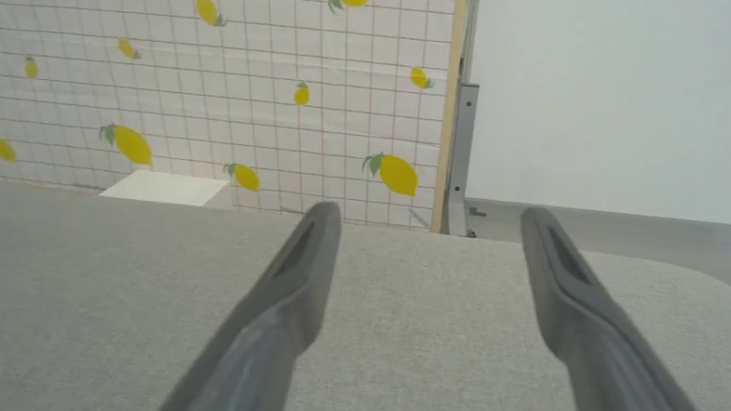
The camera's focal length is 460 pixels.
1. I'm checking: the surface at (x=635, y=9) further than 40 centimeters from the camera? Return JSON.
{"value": true}
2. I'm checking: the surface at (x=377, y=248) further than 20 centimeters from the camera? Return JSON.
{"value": true}
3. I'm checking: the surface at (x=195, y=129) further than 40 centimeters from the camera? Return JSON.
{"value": true}
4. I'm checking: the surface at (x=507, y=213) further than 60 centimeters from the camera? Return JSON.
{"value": true}
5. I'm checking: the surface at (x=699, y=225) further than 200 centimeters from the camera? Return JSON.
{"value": false}
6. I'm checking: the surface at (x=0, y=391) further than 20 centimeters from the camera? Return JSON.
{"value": true}
